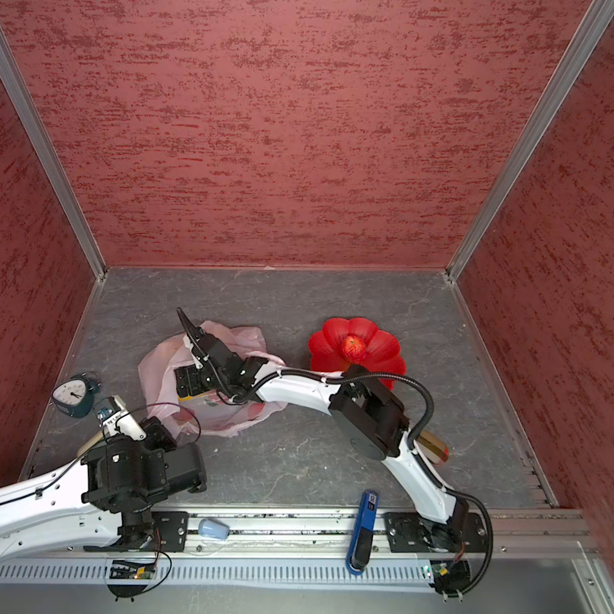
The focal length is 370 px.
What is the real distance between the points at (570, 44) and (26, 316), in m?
1.342
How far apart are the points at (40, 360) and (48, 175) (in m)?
0.484
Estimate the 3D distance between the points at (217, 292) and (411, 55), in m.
0.781
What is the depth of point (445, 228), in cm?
115.0
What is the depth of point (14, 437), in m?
0.849
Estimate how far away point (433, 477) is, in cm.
62.4
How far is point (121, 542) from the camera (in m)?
0.658
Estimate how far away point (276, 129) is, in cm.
89.9
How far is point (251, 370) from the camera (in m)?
0.713
